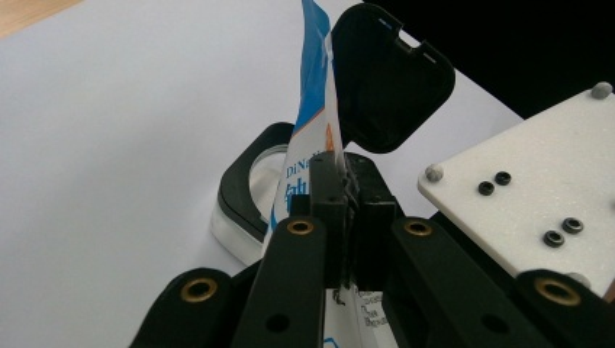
Q: Estimate the real-world distance between the surface at (x=54, y=210) and the surface at (x=166, y=226).
A: The distance is about 2.8 inches.
Q: depth from camera for the surface at (x=36, y=280)
A: Close to 7.6 inches.
Q: Is the surface at (x=196, y=173) or the surface at (x=343, y=21) the nearer one?
A: Should be the surface at (x=343, y=21).
Q: How far into the scene is the surface at (x=23, y=131), counting from the camera?
A: Looks like 9.0 inches.
Q: camera to the surface at (x=261, y=105) distance pls
A: 12.3 inches or so.
Q: What distance is there between the surface at (x=261, y=105) and the surface at (x=23, y=131)?
A: Straight line: 7.4 inches.
Q: What's the distance to the surface at (x=166, y=226) from the camera position?
A: It's 9.1 inches away.
